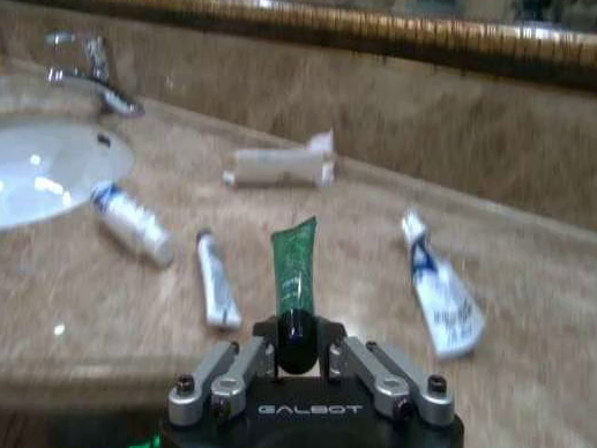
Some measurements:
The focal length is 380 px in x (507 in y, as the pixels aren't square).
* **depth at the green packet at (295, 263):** 0.230 meters
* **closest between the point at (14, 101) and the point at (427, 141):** The point at (427, 141)
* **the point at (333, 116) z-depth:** 0.593 meters
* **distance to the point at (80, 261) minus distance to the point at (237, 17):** -0.208 meters
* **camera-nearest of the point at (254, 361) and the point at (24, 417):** The point at (254, 361)
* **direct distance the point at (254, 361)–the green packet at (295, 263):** 0.082 meters
